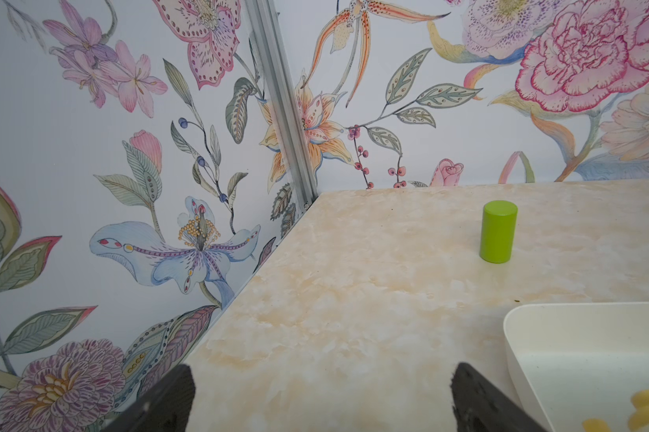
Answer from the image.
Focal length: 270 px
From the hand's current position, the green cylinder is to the right.
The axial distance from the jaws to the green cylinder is eighteen centimetres.
